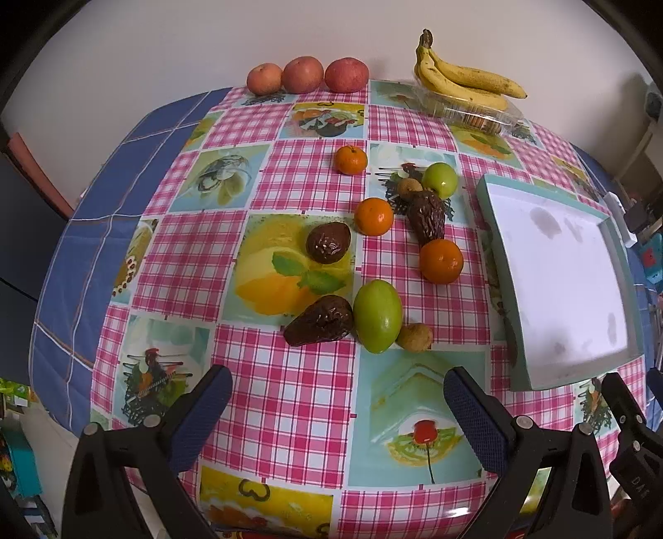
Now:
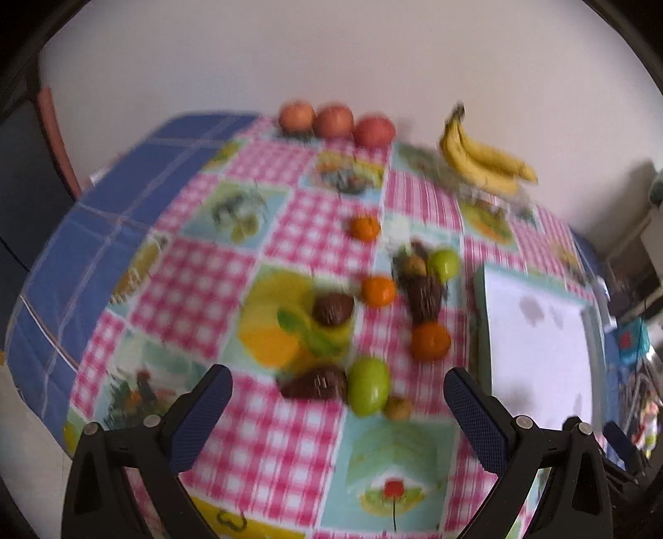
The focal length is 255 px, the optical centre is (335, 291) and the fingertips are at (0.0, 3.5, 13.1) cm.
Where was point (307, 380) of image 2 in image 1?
[308, 318]
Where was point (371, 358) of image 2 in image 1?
[377, 285]
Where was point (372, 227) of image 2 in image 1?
[358, 157]
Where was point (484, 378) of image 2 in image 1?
[508, 296]
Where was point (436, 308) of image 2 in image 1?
[441, 224]
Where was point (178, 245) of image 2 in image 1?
[168, 223]
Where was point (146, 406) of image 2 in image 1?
[158, 385]
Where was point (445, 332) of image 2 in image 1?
[454, 247]
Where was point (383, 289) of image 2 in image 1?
[377, 213]
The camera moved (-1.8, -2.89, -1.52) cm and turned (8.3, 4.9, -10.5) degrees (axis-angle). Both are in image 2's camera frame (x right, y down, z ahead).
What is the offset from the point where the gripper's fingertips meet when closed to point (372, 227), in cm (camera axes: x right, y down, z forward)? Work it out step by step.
Same point in image 1: (358, 157)
Lens distortion: too large to triangulate
Estimated depth ≈ 27.8 cm
Right of the camera ≈ 4.2 cm
Down from the camera ≈ -7.3 cm
From the fingertips = (right, down, depth) − fingertips = (4.2, -7.3, 27.8) − (0.0, 3.5, 13.1) = (4.2, -10.8, 14.7) cm
Between the fingers? no
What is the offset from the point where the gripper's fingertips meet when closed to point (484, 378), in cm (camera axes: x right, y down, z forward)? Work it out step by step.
Same point in image 1: (508, 296)
Lens distortion: too large to triangulate
Estimated depth ≈ 21.0 cm
Right of the camera ≈ 14.7 cm
Down from the camera ≈ 8.5 cm
From the fingertips = (right, down, depth) − fingertips = (14.7, 8.5, 21.0) − (0.0, 3.5, 13.1) = (14.7, 5.0, 7.9) cm
Between the fingers? no
